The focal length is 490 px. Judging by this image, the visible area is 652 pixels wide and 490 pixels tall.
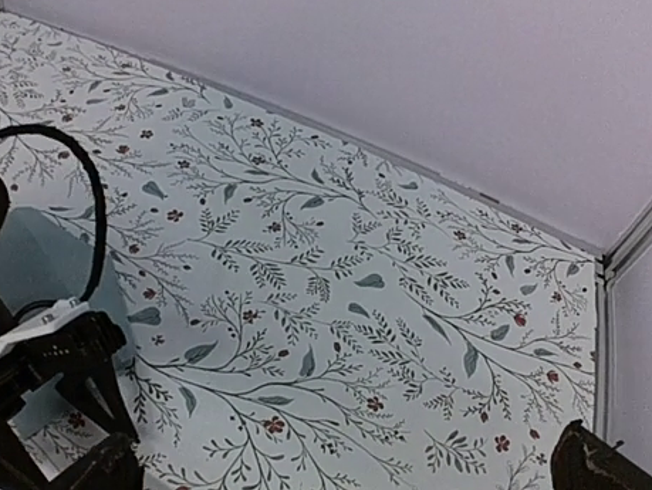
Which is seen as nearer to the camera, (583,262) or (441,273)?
(441,273)

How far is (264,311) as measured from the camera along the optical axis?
0.447 metres

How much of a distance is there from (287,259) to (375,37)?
0.290 m

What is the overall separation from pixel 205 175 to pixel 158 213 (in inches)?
3.10

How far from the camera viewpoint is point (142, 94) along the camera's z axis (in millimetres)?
615

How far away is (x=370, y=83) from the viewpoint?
1.957 feet

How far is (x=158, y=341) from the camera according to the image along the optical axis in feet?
1.325

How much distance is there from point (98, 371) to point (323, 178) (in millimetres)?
354

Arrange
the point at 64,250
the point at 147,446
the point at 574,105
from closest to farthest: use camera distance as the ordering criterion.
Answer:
the point at 147,446 → the point at 64,250 → the point at 574,105

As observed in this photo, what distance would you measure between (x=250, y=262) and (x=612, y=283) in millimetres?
502

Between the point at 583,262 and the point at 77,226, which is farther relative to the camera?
the point at 583,262

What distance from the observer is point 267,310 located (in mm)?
449

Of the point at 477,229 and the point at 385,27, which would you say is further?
the point at 477,229

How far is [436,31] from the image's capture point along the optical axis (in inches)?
20.38

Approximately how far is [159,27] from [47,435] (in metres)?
0.576

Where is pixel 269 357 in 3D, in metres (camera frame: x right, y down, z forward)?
(-0.050, 0.099, 0.420)

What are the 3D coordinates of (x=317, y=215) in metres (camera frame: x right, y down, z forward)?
(-0.009, -0.033, 0.539)

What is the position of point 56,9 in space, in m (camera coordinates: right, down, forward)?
(-0.479, -0.405, 0.690)

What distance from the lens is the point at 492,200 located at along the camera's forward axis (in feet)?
2.127

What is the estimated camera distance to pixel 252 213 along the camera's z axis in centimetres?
52.1

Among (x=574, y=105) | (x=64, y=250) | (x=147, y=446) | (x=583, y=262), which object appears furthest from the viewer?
(x=583, y=262)

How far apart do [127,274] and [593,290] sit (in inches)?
21.46

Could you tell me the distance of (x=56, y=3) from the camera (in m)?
0.681
